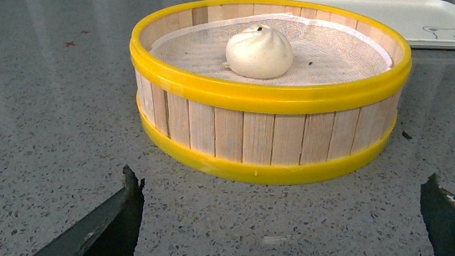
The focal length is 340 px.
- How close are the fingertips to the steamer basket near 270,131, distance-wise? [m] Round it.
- About 0.09 m.
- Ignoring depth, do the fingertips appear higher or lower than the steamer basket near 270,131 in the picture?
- The fingertips are lower in the picture.
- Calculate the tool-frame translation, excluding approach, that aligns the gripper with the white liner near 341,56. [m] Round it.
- The in-plane displacement from the gripper axis to the white liner near 341,56 amounts to 0.08 m to the right and 0.04 m down.
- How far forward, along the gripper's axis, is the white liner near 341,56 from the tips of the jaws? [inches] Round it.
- Around 9 in forward.
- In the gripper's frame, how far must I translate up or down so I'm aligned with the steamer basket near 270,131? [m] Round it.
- In the gripper's own frame, the vertical correction needed to align with the steamer basket near 270,131 is 0.03 m down.
